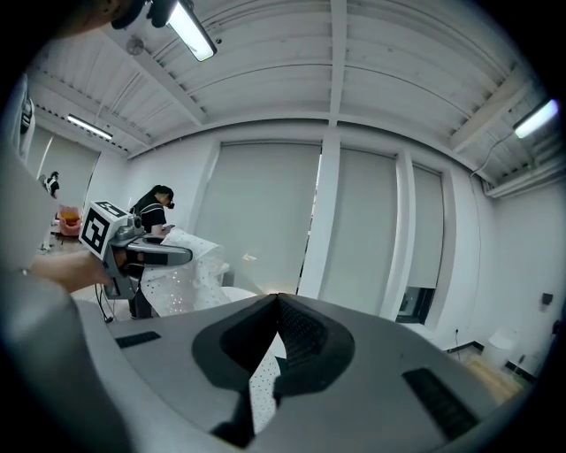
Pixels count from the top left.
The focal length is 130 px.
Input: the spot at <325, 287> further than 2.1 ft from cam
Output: yes
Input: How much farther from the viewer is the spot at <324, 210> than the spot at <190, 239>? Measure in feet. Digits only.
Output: 3.4
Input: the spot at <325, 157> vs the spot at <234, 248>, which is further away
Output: spot at <234, 248>
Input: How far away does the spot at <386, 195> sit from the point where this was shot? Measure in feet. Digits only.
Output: 4.2
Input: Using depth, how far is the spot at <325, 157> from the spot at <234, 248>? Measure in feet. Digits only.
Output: 4.7
